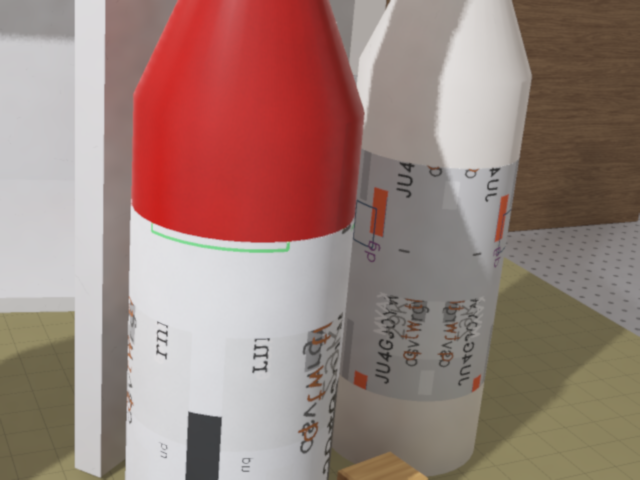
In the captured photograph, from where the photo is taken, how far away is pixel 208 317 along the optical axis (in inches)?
11.97

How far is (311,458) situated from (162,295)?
3.16 inches

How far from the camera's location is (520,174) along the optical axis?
3023mm

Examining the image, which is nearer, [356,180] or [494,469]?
[356,180]

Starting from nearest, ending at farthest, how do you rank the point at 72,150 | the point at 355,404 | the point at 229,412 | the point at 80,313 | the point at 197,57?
the point at 197,57
the point at 229,412
the point at 80,313
the point at 355,404
the point at 72,150

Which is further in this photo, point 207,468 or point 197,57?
point 207,468

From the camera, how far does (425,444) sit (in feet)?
1.470

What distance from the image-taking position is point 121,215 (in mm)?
398

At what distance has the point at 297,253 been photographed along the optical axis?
0.302 metres

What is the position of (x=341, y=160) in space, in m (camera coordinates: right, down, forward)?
(0.007, -0.025, 0.303)

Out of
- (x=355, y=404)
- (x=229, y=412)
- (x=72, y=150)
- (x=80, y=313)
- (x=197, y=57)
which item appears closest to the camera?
(x=197, y=57)

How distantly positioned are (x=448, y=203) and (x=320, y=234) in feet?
0.386

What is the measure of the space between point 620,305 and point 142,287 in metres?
2.413

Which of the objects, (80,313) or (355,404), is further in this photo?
(355,404)

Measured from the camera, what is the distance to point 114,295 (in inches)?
15.98

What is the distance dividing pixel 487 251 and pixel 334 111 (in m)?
0.153

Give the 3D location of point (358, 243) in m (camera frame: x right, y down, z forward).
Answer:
(0.017, 0.002, 0.433)

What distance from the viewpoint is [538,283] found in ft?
2.328

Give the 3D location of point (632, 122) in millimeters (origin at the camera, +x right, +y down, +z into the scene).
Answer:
(1019, -383, 3152)

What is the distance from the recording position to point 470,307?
0.431 m

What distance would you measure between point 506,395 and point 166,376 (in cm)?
27.3

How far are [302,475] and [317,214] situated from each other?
9.6 cm

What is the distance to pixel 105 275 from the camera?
0.397 m
